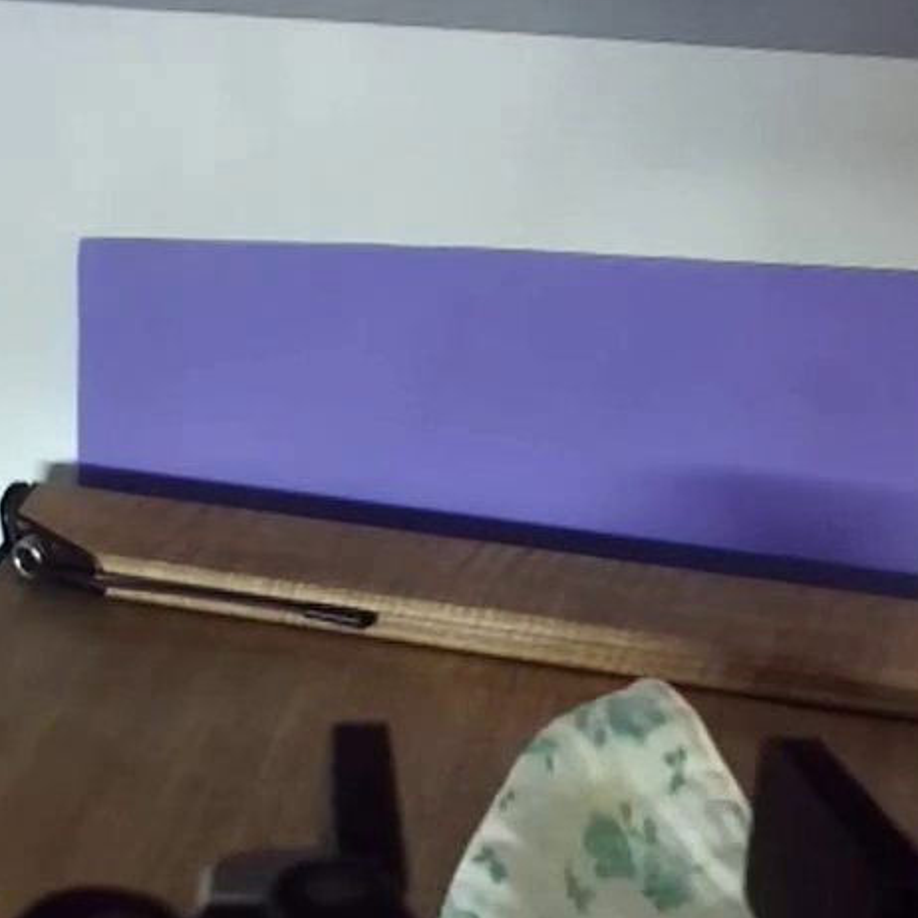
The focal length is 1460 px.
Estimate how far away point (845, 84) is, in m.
0.395
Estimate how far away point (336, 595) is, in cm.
41.7
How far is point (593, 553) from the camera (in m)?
0.441
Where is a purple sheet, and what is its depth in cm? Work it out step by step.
Pixel: (668, 400)
Edge pixels: (510, 521), (524, 253)
Size in pixels = √((524 − 510)² + (521 − 253)²) = 268 px
Real size ≈ 7.9 cm
Depth = focal length × real size / size in pixels = 1460 × 7.9 / 268 = 43.0 cm
